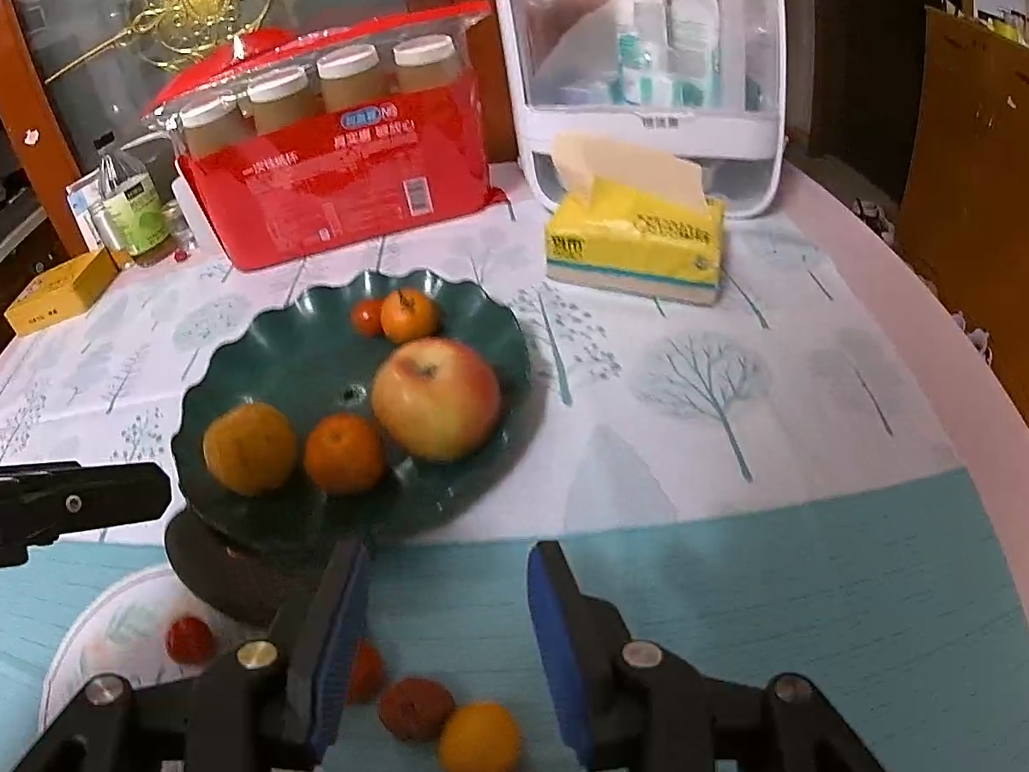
- the apple est. width: 6.7 cm
- d(the red tomato near 189,642, the apple near 437,398): 18.0 cm
- the red tomato near 189,642/the brown wrinkled fruit near 413,708 farther from lens: The red tomato
- Euclidean the yellow fruit near 480,739–the brown wrinkled fruit near 413,708: 3.1 cm
